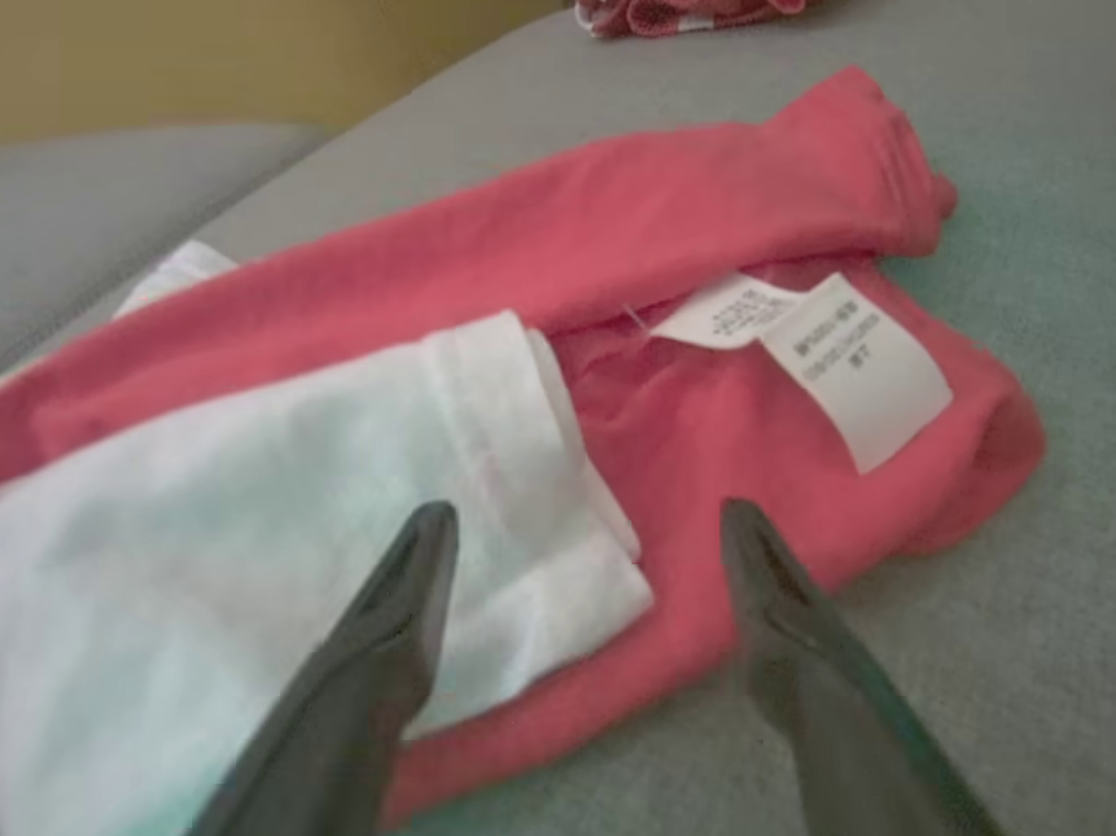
**Question:** Please tell me whether the garment at pixel (584, 239) or the white care label at pixel (840, 345) is farther from the camera.
**Answer:** The garment, it's more distant.

